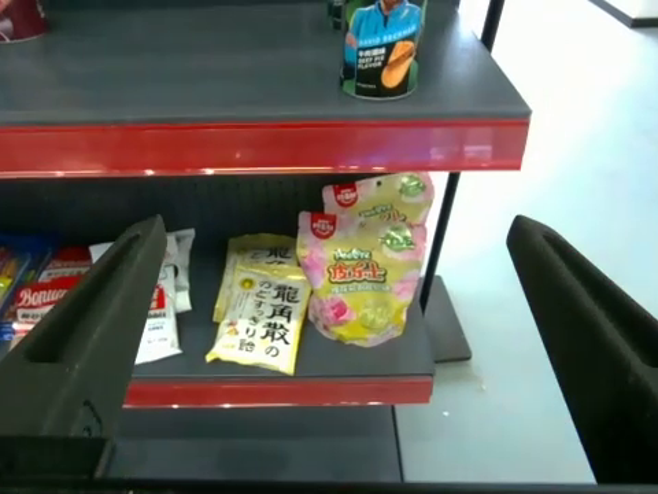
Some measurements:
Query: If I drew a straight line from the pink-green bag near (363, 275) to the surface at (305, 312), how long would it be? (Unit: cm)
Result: ~14.2 centimeters
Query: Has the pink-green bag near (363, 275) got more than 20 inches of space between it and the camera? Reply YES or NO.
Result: YES
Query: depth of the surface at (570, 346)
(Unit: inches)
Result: ~3.9 inches
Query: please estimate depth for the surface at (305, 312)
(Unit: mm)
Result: ~721 millimeters
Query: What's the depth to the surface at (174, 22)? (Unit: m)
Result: ~0.523 meters
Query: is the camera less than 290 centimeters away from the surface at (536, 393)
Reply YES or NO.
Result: YES
